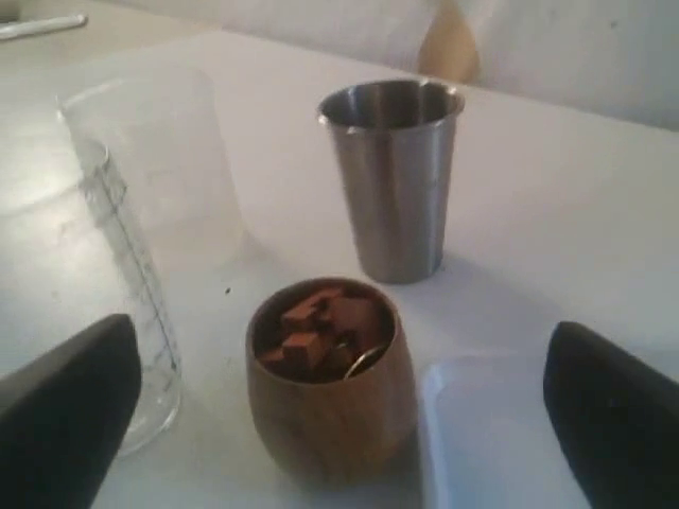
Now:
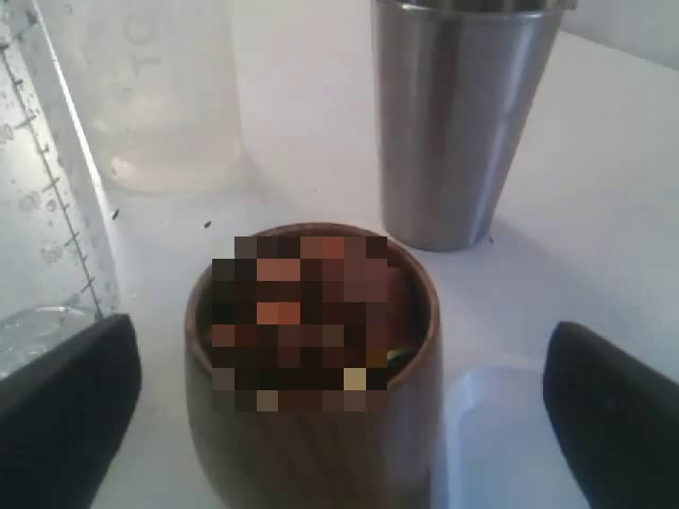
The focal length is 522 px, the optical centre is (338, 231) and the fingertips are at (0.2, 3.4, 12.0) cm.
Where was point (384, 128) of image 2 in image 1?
[351, 205]
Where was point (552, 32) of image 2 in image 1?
[453, 129]
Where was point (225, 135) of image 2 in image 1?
[230, 220]
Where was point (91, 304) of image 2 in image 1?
[169, 358]
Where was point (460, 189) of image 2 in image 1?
[413, 237]
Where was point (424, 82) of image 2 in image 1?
[373, 174]
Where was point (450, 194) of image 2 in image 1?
[406, 242]
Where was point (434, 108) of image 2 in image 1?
[383, 189]
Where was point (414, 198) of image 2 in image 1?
[381, 249]
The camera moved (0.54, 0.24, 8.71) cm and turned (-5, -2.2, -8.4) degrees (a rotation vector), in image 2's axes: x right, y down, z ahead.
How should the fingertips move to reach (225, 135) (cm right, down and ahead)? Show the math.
In image 1: (230, 220)
Lens distortion: small
With the camera's turn undone = (230, 220) rotated by (5, 2.2, 8.4) degrees = (256, 160)
Disparity in x = 256 − 225 = 31 px
Pixels from centre = 256 − 338 = -82 px
Depth = (focal length × move right − pixels from centre × move ahead) / disparity = (522 × 0.54 − (-82) × 8.71) / 31 = (281.88 − (-714.22)) / 31 = 996.1 / 31 = 32.1 cm
Right of the camera = (x − centre x) × depth / focal length = (225 − 338) × 32.1 / 522 = -6.9 cm
Down from the camera = (y − centre y) × depth / focal length = (135 − 231) × 32.1 / 522 = -5.9 cm
From the fingertips = (right, down, depth) − fingertips = (-6.9, -5.9, 32.1) − (0.2, 3.4, 12.0) = (-7.1, -9.3, 20.1) cm
Is that point where the fingertips would close? no
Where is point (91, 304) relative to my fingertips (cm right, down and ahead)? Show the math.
In image 1: (169, 358)
Lens distortion: small
With the camera's turn undone = (169, 358) rotated by (5, 2.2, 8.4) degrees = (180, 286)
Disparity in x = 180 − 91 = 89 px
Pixels from centre = 180 − 338 = -158 px
Depth = (focal length × move right − pixels from centre × move ahead) / disparity = (522 × 0.54 − (-158) × 8.71) / 89 = (281.88 − (-1376.18)) / 89 = 1658.06 / 89 = 18.6 cm
Right of the camera = (x − centre x) × depth / focal length = (91 − 338) × 18.6 / 522 = -8.8 cm
Down from the camera = (y − centre y) × depth / focal length = (304 − 231) × 18.6 / 522 = 2.6 cm
From the fingertips = (right, down, depth) − fingertips = (-8.8, 2.6, 18.6) − (0.2, 3.4, 12.0) = (-9.0, -0.8, 6.6) cm
Is that point where the fingertips would close? no
